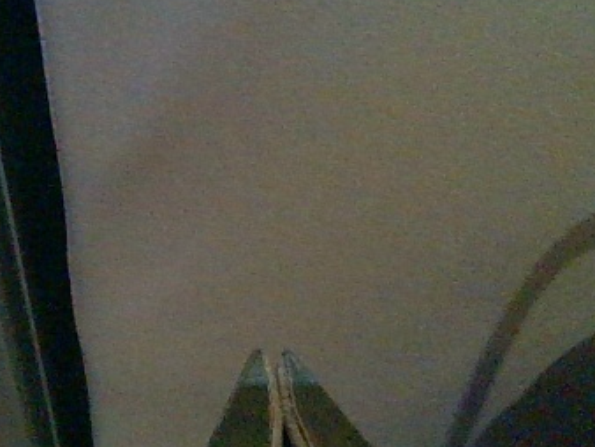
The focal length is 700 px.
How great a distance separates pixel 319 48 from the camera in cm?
29.9

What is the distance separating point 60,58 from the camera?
0.301 meters

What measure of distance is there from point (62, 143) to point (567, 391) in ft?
0.986

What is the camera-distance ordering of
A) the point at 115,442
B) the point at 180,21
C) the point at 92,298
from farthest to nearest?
1. the point at 115,442
2. the point at 92,298
3. the point at 180,21

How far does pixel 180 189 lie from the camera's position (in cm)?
33.6

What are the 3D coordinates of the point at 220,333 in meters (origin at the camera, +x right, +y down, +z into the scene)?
(-0.043, 0.061, 0.387)

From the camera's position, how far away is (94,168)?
33.2 cm

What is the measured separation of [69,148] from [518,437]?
0.990 feet

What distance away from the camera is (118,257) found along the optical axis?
0.361 meters

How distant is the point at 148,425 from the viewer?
0.431 m

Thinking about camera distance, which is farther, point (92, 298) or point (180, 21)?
point (92, 298)

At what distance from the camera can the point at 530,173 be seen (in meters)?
0.333

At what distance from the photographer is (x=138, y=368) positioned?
404 millimetres

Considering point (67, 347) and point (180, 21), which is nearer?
point (180, 21)

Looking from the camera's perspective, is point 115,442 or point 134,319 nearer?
point 134,319

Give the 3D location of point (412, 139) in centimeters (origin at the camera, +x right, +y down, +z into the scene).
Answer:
(5.0, -3.7, 32.3)

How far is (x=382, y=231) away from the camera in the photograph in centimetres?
34.9

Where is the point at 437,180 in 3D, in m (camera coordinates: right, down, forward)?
(0.063, -0.020, 0.334)

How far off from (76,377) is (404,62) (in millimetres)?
277

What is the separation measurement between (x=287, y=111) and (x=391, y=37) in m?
0.054

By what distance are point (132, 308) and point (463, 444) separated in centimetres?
21.1

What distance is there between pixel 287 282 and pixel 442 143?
105 mm

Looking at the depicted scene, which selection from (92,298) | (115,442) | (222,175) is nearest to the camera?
(222,175)
